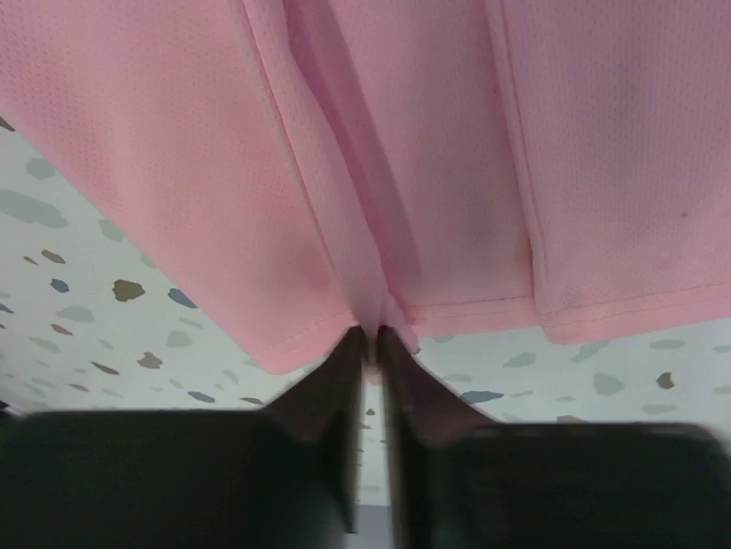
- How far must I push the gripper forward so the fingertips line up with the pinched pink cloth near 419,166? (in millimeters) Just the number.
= 17
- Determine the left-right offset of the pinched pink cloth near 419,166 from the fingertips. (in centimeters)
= right by 1.3
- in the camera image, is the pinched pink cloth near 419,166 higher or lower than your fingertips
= higher
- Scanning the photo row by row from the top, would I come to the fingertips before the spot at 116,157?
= no
